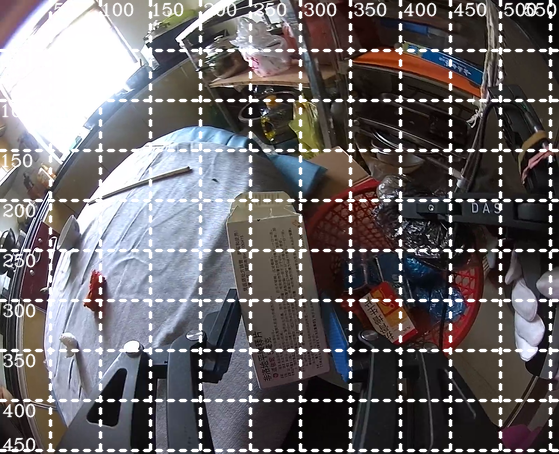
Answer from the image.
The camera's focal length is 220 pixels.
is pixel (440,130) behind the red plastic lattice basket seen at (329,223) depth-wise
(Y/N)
Y

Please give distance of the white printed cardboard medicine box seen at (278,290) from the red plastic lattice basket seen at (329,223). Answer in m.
approx. 0.192 metres

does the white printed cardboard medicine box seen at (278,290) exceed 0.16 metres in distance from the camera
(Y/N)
N

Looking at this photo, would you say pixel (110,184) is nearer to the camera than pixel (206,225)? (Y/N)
N

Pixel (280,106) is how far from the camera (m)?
approx. 0.692 metres

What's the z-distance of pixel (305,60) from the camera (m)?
approx. 0.348 metres

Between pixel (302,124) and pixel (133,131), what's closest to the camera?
pixel (302,124)

